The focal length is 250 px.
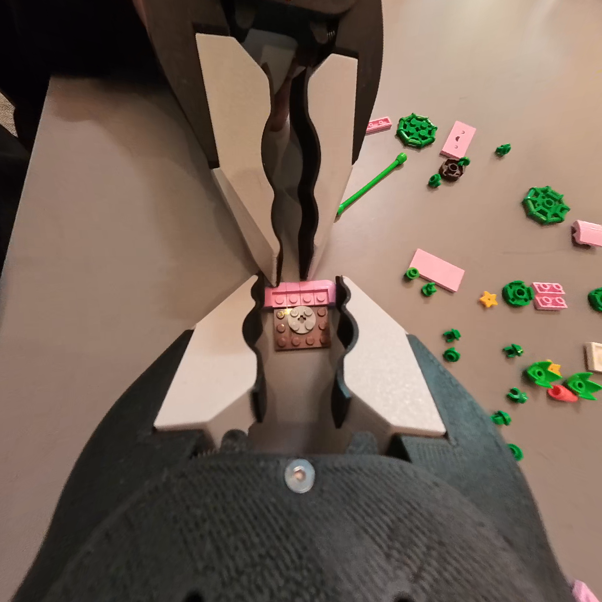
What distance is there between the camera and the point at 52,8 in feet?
0.528

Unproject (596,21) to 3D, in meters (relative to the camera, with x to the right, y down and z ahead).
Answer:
(0.269, -0.255, 0.230)

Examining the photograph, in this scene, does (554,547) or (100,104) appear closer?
(554,547)

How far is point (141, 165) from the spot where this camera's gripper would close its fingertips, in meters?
0.138

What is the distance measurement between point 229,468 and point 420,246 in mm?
163

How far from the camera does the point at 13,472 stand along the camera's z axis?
0.125m

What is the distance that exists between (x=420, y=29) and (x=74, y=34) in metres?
0.269

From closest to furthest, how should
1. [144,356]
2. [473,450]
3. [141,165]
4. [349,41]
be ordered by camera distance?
[473,450]
[349,41]
[144,356]
[141,165]

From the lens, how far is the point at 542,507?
128 millimetres

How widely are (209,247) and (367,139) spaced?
0.141 metres

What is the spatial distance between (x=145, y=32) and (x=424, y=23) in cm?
22.9

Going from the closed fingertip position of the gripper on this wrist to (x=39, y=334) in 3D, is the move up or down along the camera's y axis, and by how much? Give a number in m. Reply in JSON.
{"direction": "down", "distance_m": 0.033}

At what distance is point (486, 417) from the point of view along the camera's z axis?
65 millimetres

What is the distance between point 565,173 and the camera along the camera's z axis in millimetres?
184

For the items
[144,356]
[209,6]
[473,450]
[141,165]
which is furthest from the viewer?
[141,165]

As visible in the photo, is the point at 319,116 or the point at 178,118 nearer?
the point at 319,116

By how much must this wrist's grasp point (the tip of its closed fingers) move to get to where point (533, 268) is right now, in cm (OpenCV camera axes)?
(15.0, -0.6, 1.1)

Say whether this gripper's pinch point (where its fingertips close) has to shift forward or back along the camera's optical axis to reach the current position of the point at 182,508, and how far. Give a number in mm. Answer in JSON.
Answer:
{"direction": "back", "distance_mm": 107}

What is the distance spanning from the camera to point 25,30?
0.171m

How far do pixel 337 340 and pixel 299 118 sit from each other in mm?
113

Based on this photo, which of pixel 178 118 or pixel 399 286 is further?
pixel 178 118

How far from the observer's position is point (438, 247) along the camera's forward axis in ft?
0.545

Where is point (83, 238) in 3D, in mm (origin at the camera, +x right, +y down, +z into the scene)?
(-137, -39, 159)

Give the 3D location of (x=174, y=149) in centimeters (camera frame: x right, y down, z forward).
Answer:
(-9.0, -10.8, 17.9)

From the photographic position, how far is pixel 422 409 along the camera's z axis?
6.7 centimetres

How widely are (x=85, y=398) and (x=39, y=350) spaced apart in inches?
1.56

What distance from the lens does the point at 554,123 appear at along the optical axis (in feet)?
0.645
